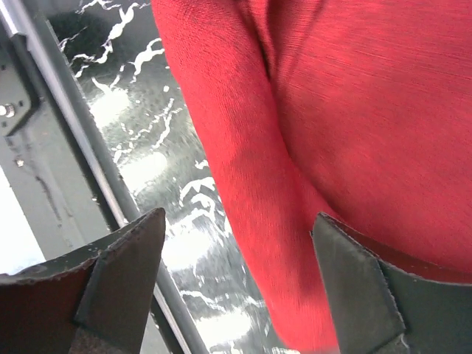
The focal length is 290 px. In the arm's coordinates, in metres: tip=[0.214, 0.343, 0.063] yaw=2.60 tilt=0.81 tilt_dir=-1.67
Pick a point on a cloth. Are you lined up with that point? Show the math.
Cloth: at (330, 106)
Where the gripper would land if lowered vertically: (247, 210)
Gap right in the picture ≈ 0.039 m
Gap up in the picture ≈ 0.057 m
Picture right, in the arm's axes = (cos(yaw), sin(yaw)) = (cos(2.60), sin(2.60)) = (-0.857, 0.516)
Picture up, in the arm's axes = (-sin(yaw), cos(yaw)) = (-0.516, -0.857)
Move = gap right · picture right + gap up · picture up = 0.039 · (-0.857, 0.516) + 0.057 · (-0.516, -0.857) = (-0.063, -0.029) m
Target = tip + move = (0.214, 0.343) + (-0.063, -0.029) = (0.151, 0.314) m
Length of the move = √((-0.063)² + (-0.029)²) = 0.069 m
Lined up (within 0.02 m)? 0.069 ≥ 0.02, so no
